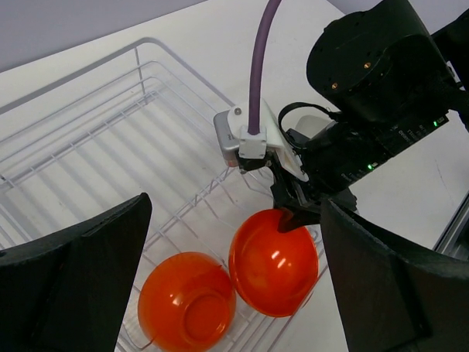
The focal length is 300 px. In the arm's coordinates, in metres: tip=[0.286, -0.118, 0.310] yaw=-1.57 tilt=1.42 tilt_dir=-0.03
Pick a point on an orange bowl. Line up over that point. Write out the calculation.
Orange bowl: pixel (186, 305)
Where the gripper would land: (204, 280)
Error right in the image ≈ -0.016 m
Error up in the image ≈ -0.025 m
Image right, in the arm's axes = (cos(yaw), sin(yaw)) = (cos(-1.57), sin(-1.57)) = (0.001, -1.000)
Image up, in the arm's axes = (-sin(yaw), cos(yaw)) = (1.000, 0.001)
Move = error right × image right + error up × image up = -0.016 × (0.001, -1.000) + (-0.025) × (1.000, 0.001) = (-0.025, 0.016) m
Goal = tip + move = (0.286, -0.118) + (-0.025, 0.016) = (0.261, -0.102) m
Distance to move = √((-0.025)² + 0.016²) = 0.030 m
Lined up before moving (within 0.02 m)? 0.030 ≥ 0.02, so no
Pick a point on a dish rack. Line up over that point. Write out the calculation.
Dish rack: pixel (119, 129)
Where the gripper would land: (204, 280)
Error right in the image ≈ -0.152 m
Error up in the image ≈ 0.245 m
Image right, in the arm's axes = (cos(yaw), sin(yaw)) = (cos(-1.57), sin(-1.57)) = (0.001, -1.000)
Image up, in the arm's axes = (-sin(yaw), cos(yaw)) = (1.000, 0.001)
Move = error right × image right + error up × image up = -0.152 × (0.001, -1.000) + 0.245 × (1.000, 0.001) = (0.245, 0.152) m
Goal = tip + move = (0.286, -0.118) + (0.245, 0.152) = (0.531, 0.034) m
Distance to move = √(0.245² + 0.152²) = 0.288 m
Lined up before moving (within 0.02 m)? 0.288 ≥ 0.02, so no
